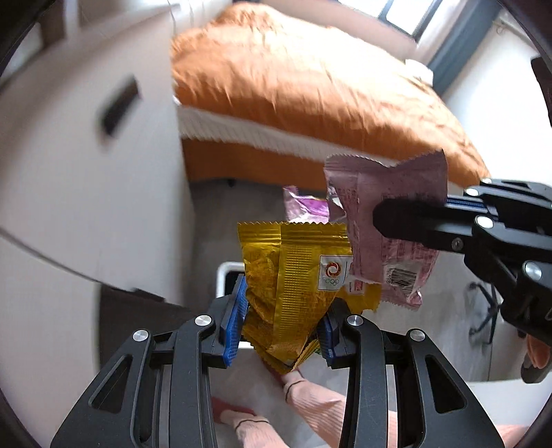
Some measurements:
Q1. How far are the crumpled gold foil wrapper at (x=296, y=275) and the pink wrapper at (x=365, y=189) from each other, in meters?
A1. 0.056m.

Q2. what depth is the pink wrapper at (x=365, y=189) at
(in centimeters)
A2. 9.8cm.

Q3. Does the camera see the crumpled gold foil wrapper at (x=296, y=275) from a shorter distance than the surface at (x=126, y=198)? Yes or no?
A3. Yes.

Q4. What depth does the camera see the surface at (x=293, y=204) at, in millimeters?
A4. 139mm.

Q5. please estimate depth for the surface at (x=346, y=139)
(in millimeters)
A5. 574mm.

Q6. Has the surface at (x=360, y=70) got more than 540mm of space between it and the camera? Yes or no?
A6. Yes.

